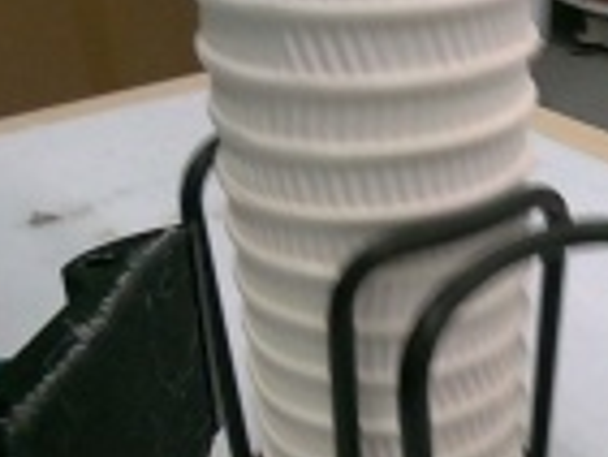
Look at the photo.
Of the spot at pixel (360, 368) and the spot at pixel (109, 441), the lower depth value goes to the spot at pixel (109, 441).
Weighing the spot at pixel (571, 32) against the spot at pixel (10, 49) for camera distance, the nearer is the spot at pixel (10, 49).
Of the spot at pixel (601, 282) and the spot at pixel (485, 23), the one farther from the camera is the spot at pixel (601, 282).
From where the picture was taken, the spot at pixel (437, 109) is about 20 cm away.
